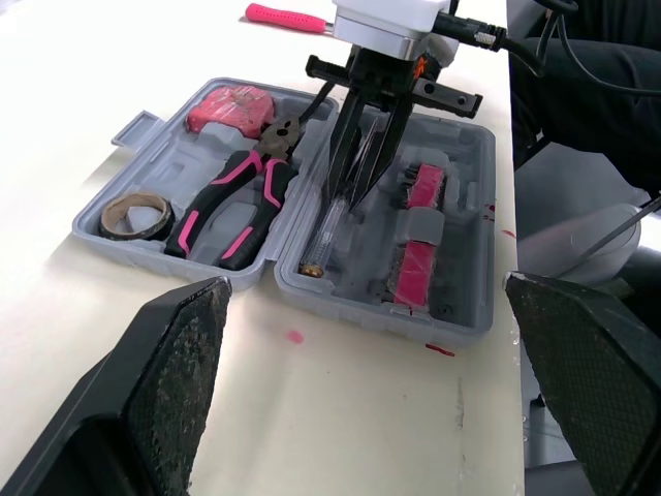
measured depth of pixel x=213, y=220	25.0 cm.
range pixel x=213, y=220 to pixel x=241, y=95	13.4 cm.
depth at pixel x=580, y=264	39.1 cm.
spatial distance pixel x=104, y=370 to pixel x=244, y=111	28.9 cm.
